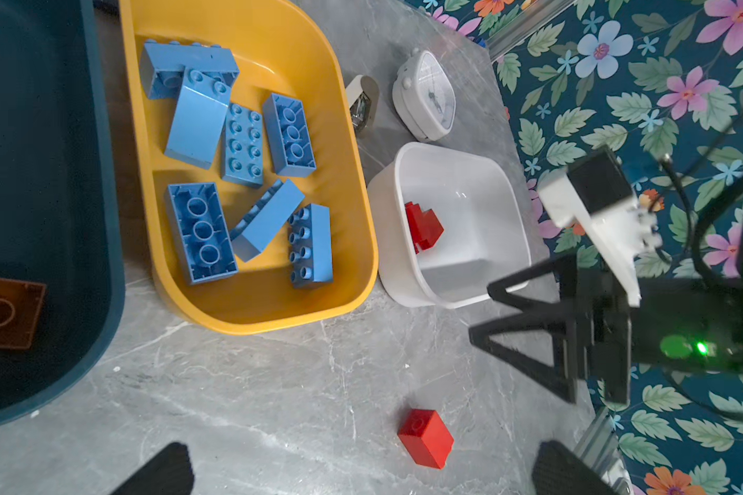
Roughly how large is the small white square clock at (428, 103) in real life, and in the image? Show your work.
True size ≈ 10.2 cm
Opposite edges: (402, 65), (448, 132)
Size in the image = √((448 − 402)² + (132 − 65)²) = 81 px
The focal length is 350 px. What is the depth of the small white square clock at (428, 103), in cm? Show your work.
Distance from the camera = focal length × true size ÷ size in the image = 350 × 10.2 ÷ 81 = 44.1 cm
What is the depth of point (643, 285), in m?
0.230
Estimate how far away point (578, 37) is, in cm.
66.1
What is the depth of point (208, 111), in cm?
25.6
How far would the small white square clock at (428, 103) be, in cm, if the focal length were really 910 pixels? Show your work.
Distance from the camera = focal length × true size ÷ size in the image = 910 × 10.2 ÷ 81 = 114.6 cm
